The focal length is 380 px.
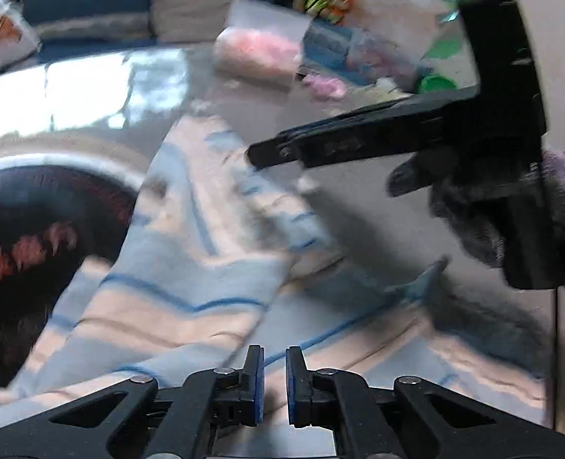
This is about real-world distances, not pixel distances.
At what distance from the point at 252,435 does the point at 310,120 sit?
0.384m

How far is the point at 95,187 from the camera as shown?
260 millimetres

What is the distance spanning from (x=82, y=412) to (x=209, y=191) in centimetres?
22.1

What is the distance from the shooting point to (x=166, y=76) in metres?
0.452

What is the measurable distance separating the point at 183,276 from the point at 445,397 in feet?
0.535

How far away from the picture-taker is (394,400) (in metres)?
0.088

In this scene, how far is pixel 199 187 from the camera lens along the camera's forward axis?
11.09 inches

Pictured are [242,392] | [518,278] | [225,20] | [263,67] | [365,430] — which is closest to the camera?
[365,430]

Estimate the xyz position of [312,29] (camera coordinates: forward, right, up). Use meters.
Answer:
(2.018, 0.183, 1.193)

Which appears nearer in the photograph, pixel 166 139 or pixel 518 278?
pixel 518 278

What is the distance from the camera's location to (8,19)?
962 millimetres

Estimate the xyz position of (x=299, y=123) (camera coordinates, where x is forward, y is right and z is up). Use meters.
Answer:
(0.441, 0.021, 0.128)

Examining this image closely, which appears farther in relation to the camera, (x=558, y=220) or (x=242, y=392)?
(x=558, y=220)

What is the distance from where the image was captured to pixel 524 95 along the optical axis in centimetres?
14.5

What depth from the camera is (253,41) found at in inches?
19.43

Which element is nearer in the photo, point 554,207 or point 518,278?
point 554,207

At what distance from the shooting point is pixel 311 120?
458 millimetres

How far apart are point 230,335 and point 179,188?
0.408 ft

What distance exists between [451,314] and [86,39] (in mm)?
1844

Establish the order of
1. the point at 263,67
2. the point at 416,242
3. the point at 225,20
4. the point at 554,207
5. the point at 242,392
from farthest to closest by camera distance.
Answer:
1. the point at 225,20
2. the point at 263,67
3. the point at 416,242
4. the point at 554,207
5. the point at 242,392

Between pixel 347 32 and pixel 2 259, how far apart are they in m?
2.157

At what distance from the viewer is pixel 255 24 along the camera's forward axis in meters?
0.500

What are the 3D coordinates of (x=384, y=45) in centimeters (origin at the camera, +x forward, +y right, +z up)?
(174.8, 52.3, 96.1)
